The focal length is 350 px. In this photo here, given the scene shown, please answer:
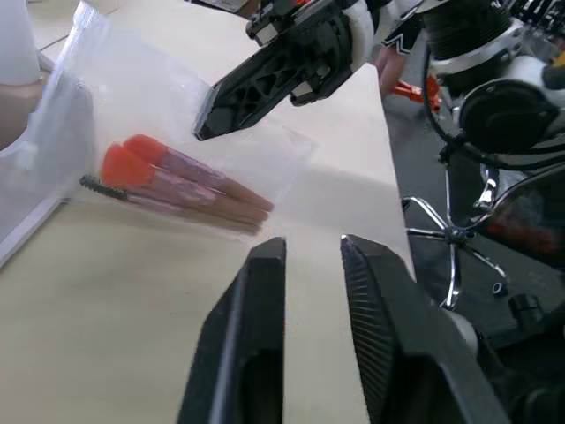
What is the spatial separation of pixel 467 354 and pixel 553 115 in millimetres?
281

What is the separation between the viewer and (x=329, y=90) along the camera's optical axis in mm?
213

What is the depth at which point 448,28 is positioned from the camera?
10.30 inches

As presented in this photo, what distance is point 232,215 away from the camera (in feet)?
0.71

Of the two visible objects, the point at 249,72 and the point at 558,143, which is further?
the point at 558,143

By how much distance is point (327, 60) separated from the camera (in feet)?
0.67

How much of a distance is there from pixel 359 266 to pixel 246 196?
142 mm

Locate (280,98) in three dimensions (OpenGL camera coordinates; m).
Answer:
(0.000, 0.064, -0.200)

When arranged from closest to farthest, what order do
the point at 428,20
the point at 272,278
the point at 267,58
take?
1. the point at 272,278
2. the point at 267,58
3. the point at 428,20

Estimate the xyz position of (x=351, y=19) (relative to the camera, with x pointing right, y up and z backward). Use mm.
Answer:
(41, 109, -198)

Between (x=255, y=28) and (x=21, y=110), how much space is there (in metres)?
0.13

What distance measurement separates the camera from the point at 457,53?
0.882ft

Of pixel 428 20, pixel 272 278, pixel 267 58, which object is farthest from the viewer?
pixel 428 20

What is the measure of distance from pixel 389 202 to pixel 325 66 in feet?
0.55

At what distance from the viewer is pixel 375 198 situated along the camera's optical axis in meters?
0.33

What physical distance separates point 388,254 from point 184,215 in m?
0.15

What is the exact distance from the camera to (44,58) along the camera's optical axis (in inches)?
7.16

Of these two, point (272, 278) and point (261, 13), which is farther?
point (261, 13)

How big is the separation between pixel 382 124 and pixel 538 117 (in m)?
0.21

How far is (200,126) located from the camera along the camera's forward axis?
0.626 feet

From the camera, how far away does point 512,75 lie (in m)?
0.26

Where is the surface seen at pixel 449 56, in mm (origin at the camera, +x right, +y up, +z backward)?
(133, 121, -272)
